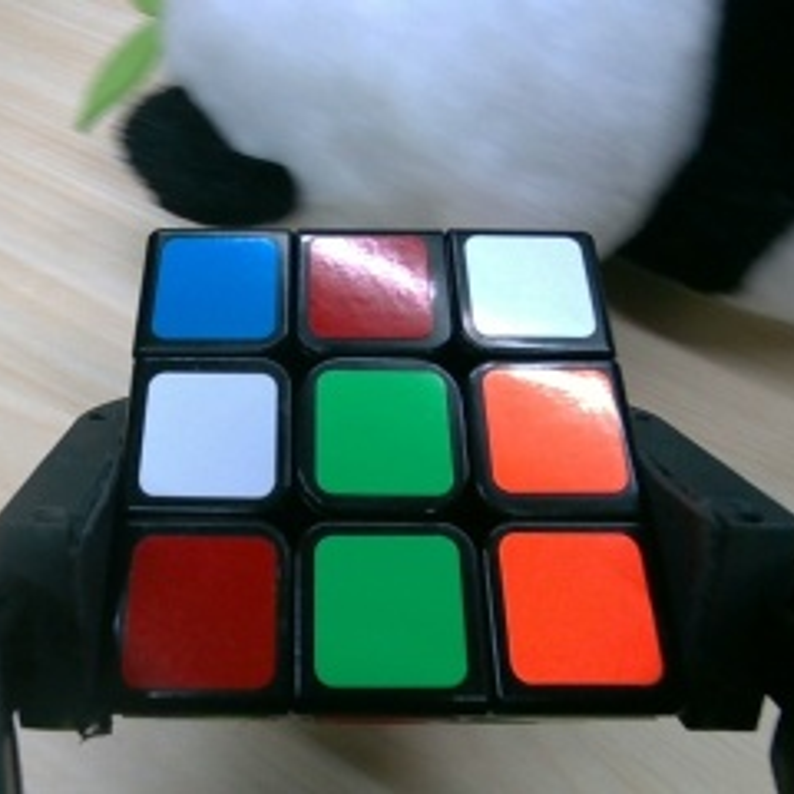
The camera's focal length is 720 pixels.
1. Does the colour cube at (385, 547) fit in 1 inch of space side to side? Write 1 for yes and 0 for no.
0
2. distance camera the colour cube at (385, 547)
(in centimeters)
7.0 centimeters.
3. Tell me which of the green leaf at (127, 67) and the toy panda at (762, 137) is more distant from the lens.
The green leaf.
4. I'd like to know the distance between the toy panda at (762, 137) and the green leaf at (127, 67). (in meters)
0.186 meters.
